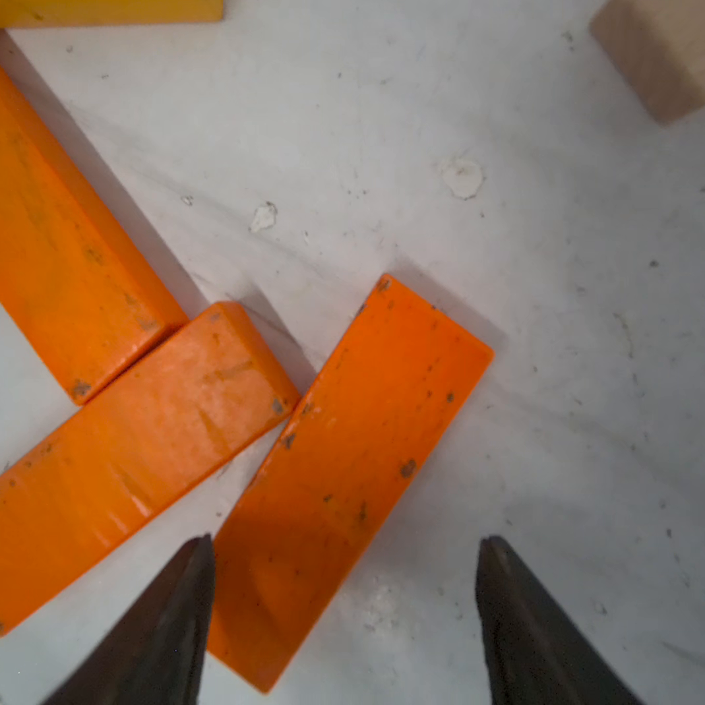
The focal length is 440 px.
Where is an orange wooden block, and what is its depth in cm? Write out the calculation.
Position in the image: (206, 393)
Edge pixels: (75, 415), (153, 516)
Size in pixels = √((153 - 75)² + (516 - 415)²) = 128 px
Real size ≈ 2.7 cm
Distance from the camera = focal length · real size / size in pixels = 440 · 2.7 / 128 = 9.3 cm
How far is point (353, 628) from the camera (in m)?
0.108
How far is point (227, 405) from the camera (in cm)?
9.6
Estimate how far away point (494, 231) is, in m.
0.103
